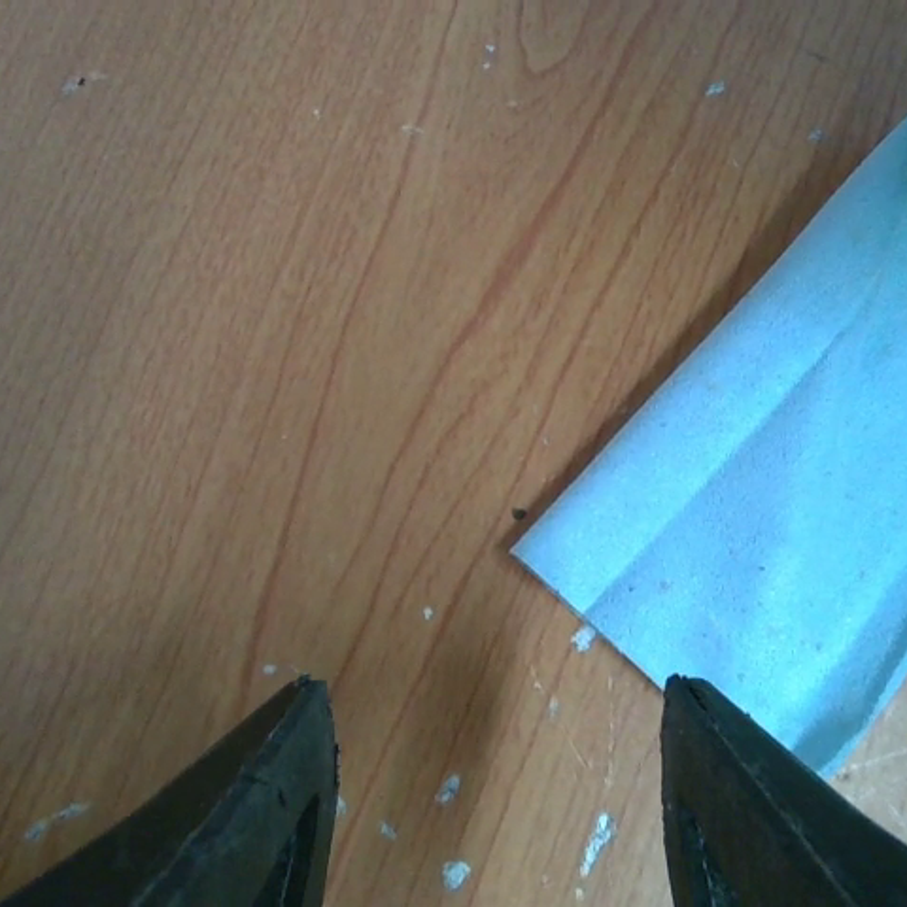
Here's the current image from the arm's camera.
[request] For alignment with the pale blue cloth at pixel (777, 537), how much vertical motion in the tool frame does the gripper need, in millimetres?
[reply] Up: 2 mm
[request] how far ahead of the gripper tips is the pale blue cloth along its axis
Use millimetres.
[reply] About 44 mm
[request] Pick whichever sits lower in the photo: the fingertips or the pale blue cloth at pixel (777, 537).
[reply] The fingertips
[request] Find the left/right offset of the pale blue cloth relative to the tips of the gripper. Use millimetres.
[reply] Right: 51 mm
